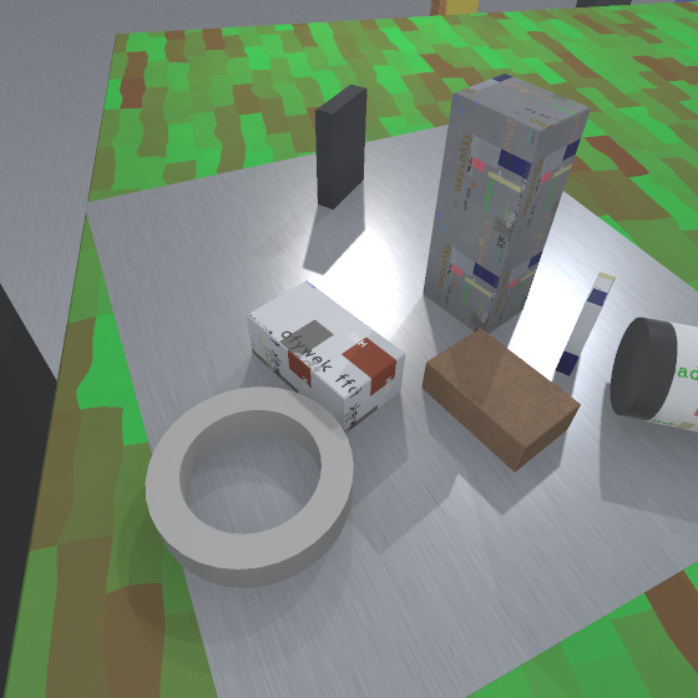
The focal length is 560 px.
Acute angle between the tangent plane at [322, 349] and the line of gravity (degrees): 90
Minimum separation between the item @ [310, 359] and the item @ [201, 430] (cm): 0.6
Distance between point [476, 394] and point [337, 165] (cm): 25.6
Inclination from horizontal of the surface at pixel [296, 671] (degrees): 0
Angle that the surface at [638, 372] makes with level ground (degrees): 90
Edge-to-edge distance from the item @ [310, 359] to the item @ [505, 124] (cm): 8.0
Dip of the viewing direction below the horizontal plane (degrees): 47
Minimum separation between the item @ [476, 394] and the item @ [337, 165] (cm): 20.4
